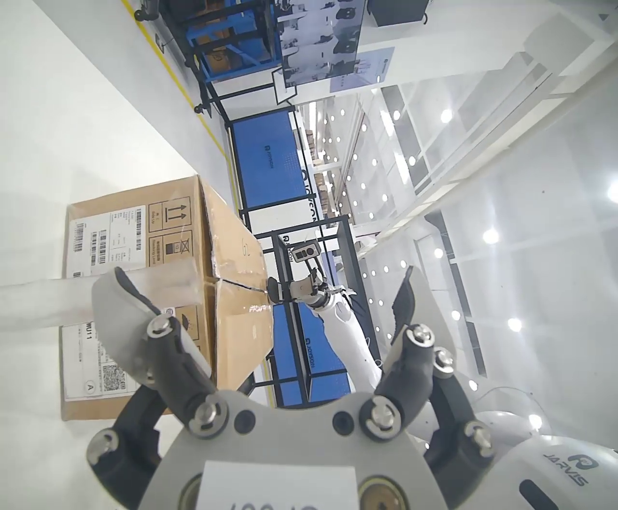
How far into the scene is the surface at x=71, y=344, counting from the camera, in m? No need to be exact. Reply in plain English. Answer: 0.2 metres from the camera.
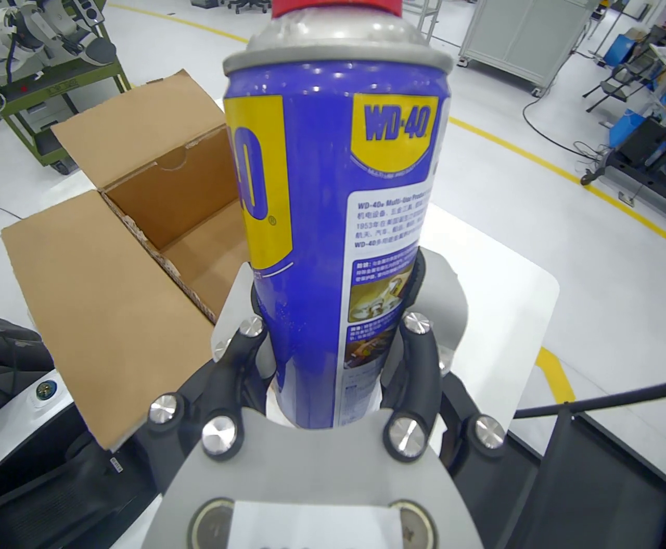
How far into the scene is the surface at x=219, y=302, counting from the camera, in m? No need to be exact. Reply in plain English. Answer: 0.4 metres from the camera.
